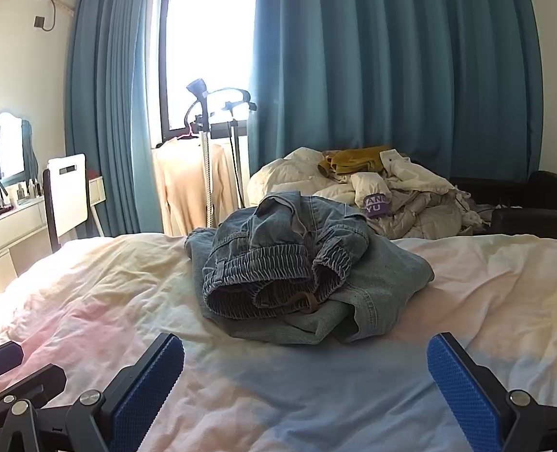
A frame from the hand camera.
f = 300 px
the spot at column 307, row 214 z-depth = 48.1 cm
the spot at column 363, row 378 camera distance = 29.0 cm
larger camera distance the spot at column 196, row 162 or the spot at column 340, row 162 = the spot at column 196, row 162
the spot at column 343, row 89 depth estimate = 139.6 cm
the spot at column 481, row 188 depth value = 135.1 cm
